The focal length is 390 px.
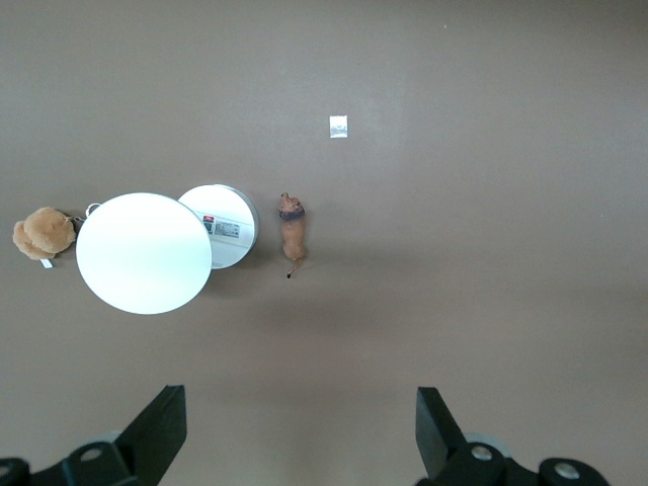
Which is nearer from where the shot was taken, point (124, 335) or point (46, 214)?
point (46, 214)

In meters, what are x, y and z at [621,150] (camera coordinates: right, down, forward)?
(0.426, -0.141, 0.563)

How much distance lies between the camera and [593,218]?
0.581 meters

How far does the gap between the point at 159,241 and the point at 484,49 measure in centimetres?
48.9

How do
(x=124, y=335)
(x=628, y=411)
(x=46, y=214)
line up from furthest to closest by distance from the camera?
1. (x=628, y=411)
2. (x=124, y=335)
3. (x=46, y=214)

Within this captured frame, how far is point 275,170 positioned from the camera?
561 millimetres

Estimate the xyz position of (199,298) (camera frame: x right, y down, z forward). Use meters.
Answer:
(-0.193, 0.077, 0.595)

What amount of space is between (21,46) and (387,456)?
2.665ft

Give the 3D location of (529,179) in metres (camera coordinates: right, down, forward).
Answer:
(0.294, -0.099, 0.569)

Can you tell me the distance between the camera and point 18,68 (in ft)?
1.736

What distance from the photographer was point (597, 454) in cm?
65.8

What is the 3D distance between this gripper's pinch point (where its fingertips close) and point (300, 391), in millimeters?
493

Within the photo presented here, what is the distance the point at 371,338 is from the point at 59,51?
599mm

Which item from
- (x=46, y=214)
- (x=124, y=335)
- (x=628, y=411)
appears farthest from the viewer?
(x=628, y=411)

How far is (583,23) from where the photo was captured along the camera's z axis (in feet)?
1.740

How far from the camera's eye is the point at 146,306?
37.3 cm

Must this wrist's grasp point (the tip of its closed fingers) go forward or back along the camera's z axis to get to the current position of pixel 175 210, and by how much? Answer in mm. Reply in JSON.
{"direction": "forward", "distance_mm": 193}

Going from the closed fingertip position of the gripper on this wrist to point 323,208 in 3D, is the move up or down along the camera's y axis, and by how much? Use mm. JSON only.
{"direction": "up", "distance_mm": 119}

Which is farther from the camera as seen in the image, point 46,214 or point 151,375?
point 151,375

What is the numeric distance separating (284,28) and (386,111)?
17.7cm

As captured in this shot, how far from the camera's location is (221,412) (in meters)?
0.632

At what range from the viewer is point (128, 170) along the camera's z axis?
557 mm

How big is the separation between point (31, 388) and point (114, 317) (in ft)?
0.609

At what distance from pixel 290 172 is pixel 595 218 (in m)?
0.459

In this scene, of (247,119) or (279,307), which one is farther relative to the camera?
(279,307)

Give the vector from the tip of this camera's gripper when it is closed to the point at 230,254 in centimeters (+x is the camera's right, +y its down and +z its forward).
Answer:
(-12.7, -5.2, 39.1)

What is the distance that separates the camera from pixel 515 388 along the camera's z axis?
63.2 centimetres
